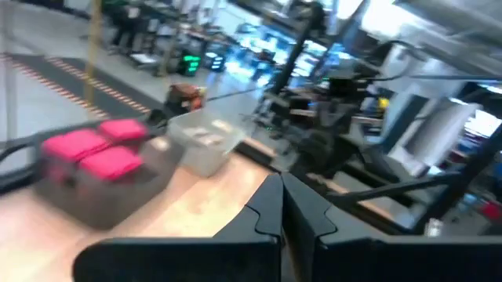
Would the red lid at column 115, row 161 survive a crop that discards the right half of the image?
yes

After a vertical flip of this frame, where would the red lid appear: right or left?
left

